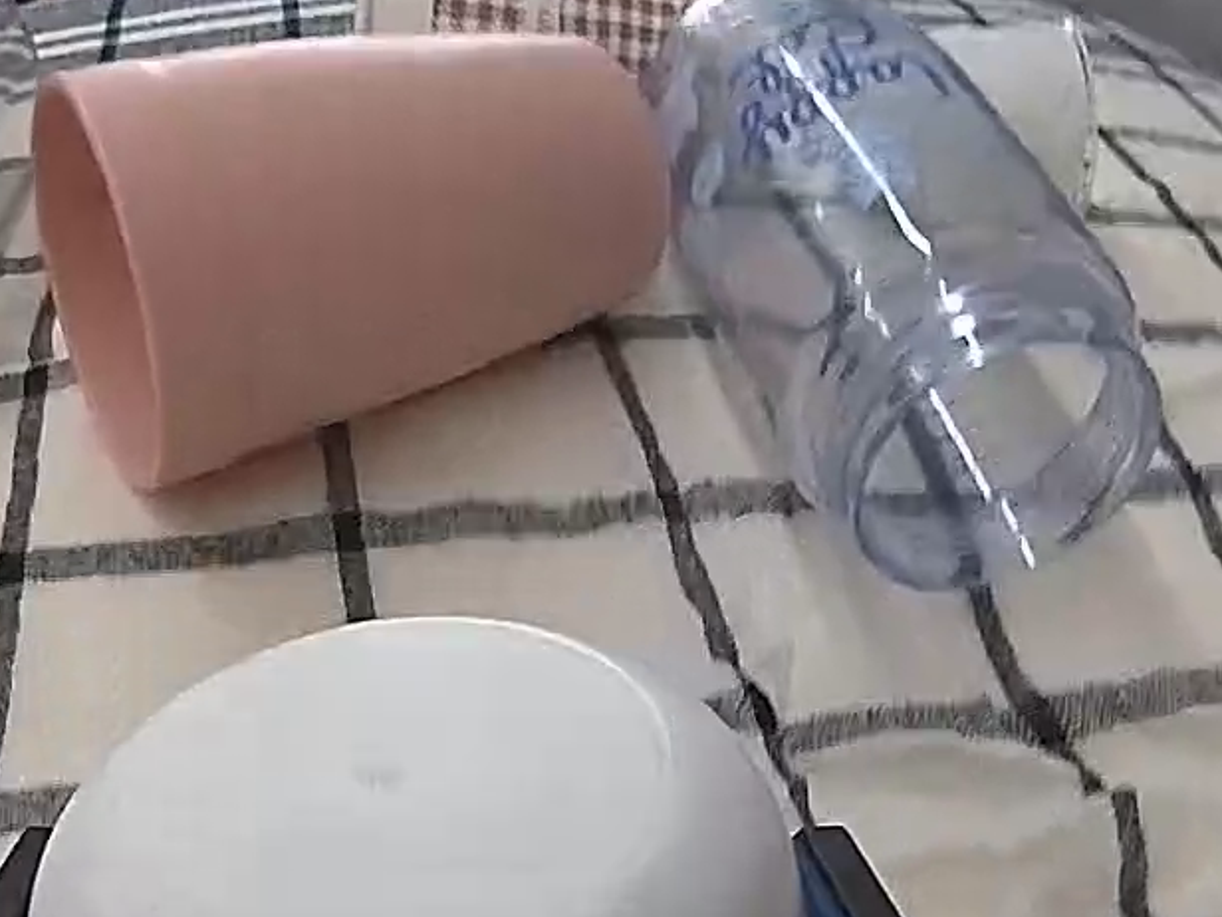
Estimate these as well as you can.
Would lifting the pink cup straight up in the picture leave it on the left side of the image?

yes

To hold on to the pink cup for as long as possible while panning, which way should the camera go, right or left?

left

